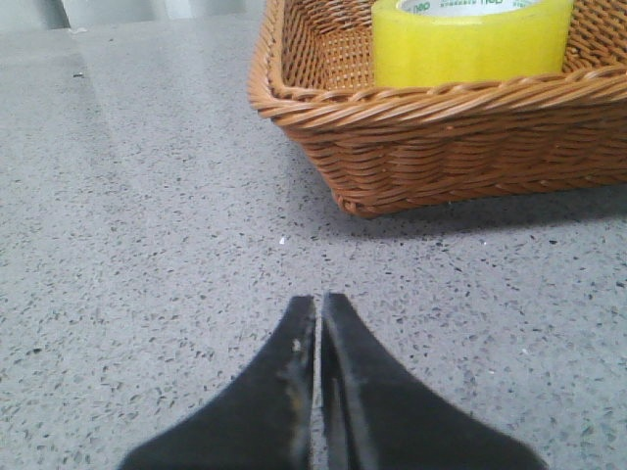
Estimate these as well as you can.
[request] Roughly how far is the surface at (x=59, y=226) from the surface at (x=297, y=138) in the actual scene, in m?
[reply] 0.140 m
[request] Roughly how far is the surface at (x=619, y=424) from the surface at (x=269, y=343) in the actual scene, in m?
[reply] 0.108 m
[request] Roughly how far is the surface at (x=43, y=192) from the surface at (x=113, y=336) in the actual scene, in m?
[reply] 0.137 m
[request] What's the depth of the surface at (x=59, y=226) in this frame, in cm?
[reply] 24.3 cm
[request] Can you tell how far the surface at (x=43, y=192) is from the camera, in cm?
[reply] 27.5 cm
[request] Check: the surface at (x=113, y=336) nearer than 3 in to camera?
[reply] no
